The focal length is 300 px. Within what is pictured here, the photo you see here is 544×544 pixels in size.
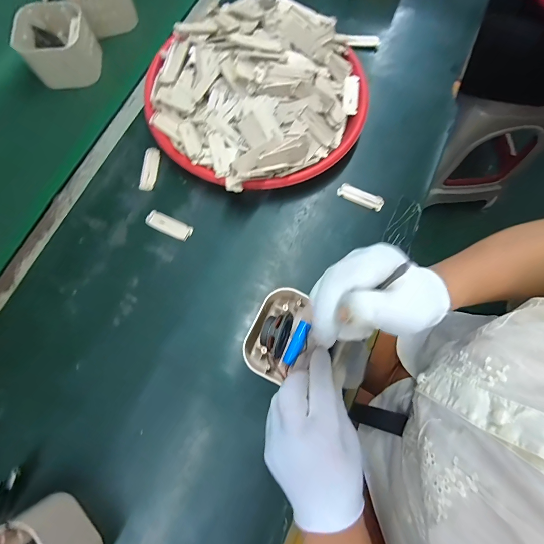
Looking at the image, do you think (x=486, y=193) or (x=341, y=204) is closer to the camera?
(x=341, y=204)

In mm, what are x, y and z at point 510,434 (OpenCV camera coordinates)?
(155, 106, 194)

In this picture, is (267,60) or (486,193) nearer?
(267,60)

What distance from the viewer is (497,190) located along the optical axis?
1.033 m

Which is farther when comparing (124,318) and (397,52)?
(397,52)

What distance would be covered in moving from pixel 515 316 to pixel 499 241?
0.292 feet

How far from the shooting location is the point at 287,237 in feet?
1.244

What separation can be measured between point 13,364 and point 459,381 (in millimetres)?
448

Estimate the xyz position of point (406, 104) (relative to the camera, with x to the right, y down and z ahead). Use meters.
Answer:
(0.200, -0.248, 0.441)

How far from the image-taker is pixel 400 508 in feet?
1.133

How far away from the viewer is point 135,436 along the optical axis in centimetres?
31.4

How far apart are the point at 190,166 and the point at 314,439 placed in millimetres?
324

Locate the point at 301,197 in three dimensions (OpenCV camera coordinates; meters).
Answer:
(0.039, -0.098, 0.394)

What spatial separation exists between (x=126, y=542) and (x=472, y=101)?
1.060 meters

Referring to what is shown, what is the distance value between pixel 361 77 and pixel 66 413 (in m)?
0.544

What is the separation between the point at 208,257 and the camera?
37.1 centimetres

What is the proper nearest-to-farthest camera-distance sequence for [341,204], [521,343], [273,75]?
[521,343]
[273,75]
[341,204]

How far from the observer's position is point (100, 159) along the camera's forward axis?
39.6 centimetres

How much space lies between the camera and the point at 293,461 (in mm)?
256

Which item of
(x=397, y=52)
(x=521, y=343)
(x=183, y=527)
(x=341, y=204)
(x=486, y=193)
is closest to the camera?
(x=521, y=343)

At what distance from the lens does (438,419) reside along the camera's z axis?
0.814ft

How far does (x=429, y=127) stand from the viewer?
425 millimetres

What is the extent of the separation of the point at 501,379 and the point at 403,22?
54.0 cm
